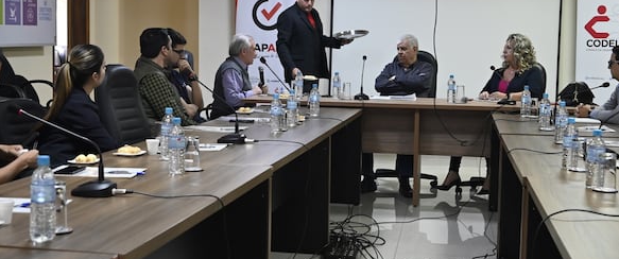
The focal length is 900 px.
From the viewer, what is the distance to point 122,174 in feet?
9.81

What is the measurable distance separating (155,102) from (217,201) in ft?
8.71

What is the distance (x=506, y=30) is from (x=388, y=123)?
2323mm

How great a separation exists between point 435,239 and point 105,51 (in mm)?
4949

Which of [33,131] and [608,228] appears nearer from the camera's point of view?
[608,228]

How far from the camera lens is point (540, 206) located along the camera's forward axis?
2.67 m

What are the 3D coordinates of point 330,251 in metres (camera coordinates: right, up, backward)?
(0.11, -0.61, -4.51)

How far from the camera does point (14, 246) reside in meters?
1.93

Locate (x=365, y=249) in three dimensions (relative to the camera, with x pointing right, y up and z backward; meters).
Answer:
(0.30, -0.65, -4.83)

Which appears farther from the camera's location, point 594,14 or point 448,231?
point 594,14

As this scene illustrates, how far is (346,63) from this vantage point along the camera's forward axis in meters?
8.34

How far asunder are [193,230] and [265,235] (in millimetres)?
333

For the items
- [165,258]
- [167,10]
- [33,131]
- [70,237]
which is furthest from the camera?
[167,10]

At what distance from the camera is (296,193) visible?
482 centimetres

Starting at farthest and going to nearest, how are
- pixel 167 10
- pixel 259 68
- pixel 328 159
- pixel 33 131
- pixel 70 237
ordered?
pixel 167 10, pixel 259 68, pixel 328 159, pixel 33 131, pixel 70 237

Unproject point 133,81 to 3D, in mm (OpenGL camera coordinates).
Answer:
(-883, 242, -4474)

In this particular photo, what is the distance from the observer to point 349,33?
7071 mm

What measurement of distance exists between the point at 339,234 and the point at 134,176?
2327 millimetres

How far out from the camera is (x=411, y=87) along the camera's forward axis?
689cm

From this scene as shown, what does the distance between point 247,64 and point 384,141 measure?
111 cm

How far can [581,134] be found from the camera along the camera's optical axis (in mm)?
4751

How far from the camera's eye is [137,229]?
2145 mm

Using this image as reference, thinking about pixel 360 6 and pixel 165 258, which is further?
pixel 360 6
